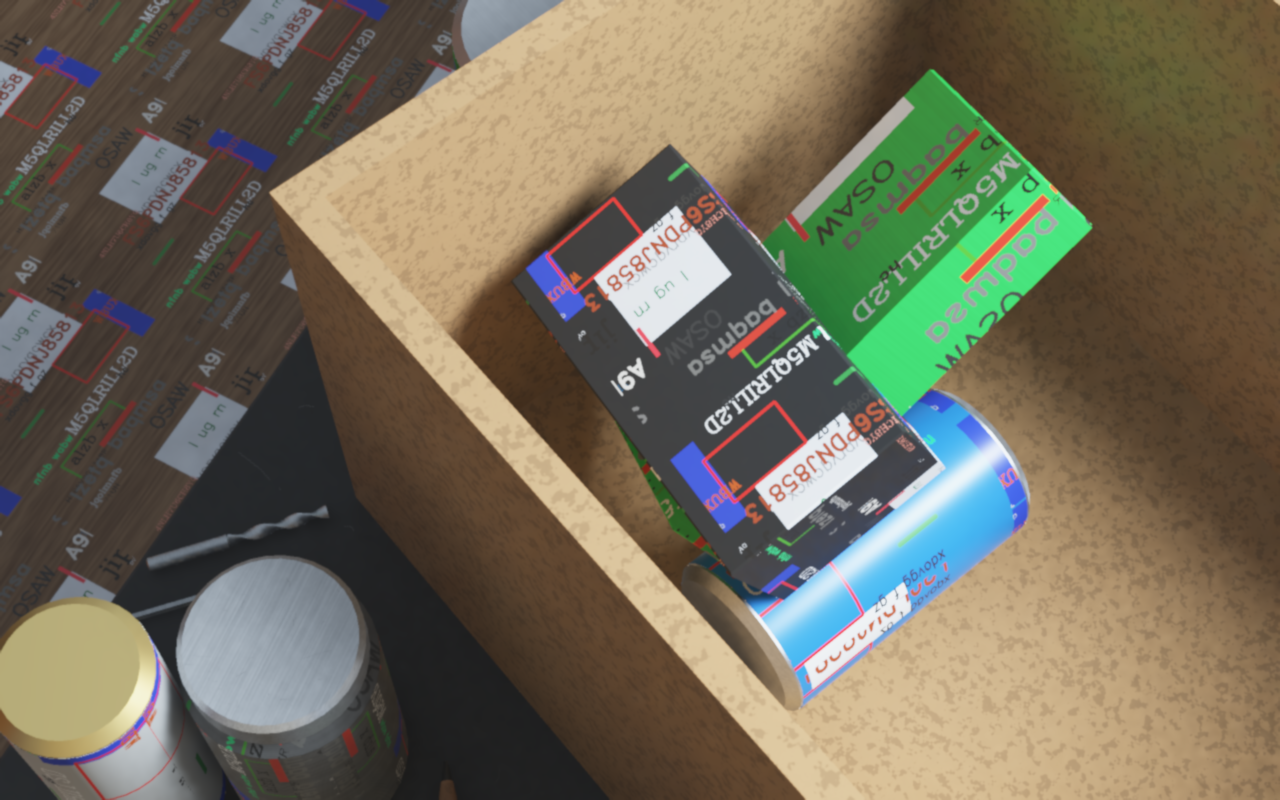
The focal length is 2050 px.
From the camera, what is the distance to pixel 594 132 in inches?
27.65

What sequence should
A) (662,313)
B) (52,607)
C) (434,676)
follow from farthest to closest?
(434,676) > (662,313) > (52,607)

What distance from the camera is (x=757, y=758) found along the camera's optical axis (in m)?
0.549

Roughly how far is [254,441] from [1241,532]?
0.393 meters

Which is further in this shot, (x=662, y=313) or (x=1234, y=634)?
(x=1234, y=634)

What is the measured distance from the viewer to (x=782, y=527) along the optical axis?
660 millimetres

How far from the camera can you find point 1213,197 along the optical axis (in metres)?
0.742

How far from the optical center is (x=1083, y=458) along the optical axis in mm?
820

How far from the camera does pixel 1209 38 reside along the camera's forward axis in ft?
2.265

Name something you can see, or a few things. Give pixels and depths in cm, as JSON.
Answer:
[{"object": "can", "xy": [876, 563], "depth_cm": 73.2}]

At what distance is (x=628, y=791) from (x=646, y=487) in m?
0.138

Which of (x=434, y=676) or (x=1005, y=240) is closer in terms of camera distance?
(x=1005, y=240)

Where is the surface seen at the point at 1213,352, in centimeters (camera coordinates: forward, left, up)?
(80.2, -22.4, 1.9)

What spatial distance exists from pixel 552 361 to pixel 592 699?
7.13 inches

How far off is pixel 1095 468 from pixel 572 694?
9.74 inches

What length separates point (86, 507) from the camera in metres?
1.731

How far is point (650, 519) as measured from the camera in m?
0.807

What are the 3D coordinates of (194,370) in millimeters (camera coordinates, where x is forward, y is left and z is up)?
(1792, 389, 26)
